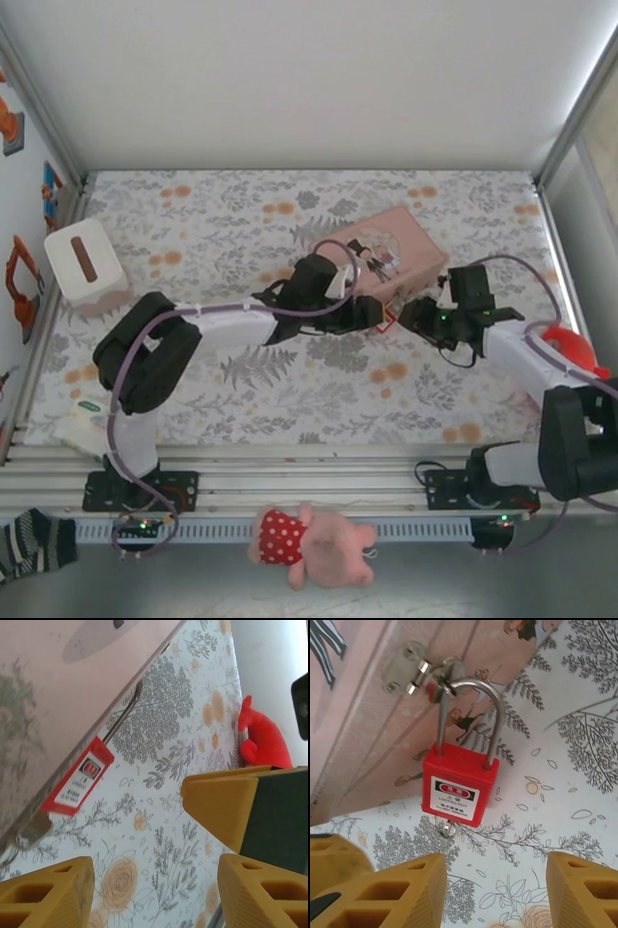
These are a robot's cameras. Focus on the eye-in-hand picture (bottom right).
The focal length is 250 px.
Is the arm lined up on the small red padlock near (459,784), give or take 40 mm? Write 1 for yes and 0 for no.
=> 1
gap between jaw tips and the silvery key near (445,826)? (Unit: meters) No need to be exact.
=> From the end effector fingertips to the silvery key near (445,826) it is 0.11 m.
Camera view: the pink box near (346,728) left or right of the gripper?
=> The pink box near (346,728) lies to the gripper's left.
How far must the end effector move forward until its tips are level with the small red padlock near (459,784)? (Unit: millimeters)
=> The approach-axis offset between the TCP and the small red padlock near (459,784) is 50 mm.
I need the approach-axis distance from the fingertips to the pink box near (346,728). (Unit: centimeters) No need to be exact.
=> The approach-axis offset between the TCP and the pink box near (346,728) is 4 cm.
